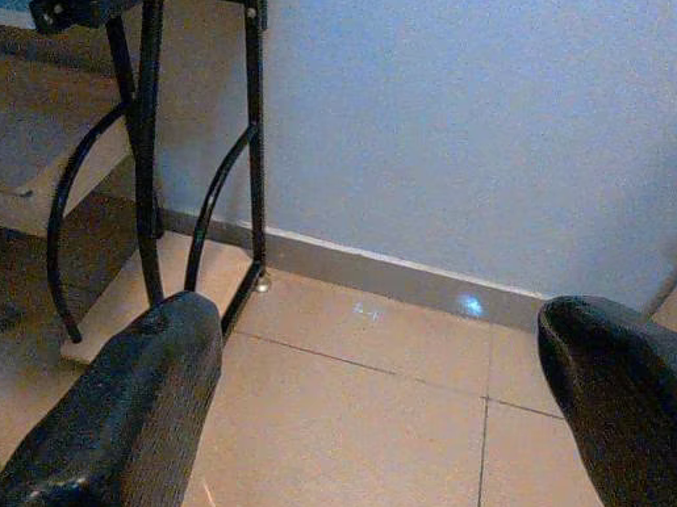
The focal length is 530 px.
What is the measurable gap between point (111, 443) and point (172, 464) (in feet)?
0.058

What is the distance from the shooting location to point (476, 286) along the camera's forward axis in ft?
3.520

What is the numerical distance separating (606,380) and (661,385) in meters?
0.012

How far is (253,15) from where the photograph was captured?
79.7 cm

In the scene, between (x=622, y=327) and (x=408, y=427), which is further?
(x=408, y=427)

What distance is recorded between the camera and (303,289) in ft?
3.713

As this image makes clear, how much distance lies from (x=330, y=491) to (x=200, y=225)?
0.483 m

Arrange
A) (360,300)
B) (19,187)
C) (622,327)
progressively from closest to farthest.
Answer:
(622,327), (19,187), (360,300)

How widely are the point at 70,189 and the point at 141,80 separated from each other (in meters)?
0.302

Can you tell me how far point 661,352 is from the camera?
0.071 meters

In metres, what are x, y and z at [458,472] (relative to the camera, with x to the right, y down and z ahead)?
(0.201, 0.369, 0.885)

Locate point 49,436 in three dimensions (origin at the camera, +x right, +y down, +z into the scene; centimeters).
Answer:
(-3.3, 2.1, 6.1)

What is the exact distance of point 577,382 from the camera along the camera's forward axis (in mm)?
88

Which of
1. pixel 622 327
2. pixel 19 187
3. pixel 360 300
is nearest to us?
pixel 622 327

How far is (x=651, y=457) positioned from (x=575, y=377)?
2.1 cm

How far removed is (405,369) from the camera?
1.010m

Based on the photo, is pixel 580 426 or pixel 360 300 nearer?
pixel 580 426

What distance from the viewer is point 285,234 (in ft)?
3.755

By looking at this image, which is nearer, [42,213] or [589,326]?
[589,326]

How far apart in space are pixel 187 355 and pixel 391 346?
3.229ft

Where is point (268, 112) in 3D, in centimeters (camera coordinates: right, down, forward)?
(-12.5, -25.3, 96.1)

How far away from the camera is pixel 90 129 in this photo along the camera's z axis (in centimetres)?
85.7

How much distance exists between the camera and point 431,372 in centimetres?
100.9
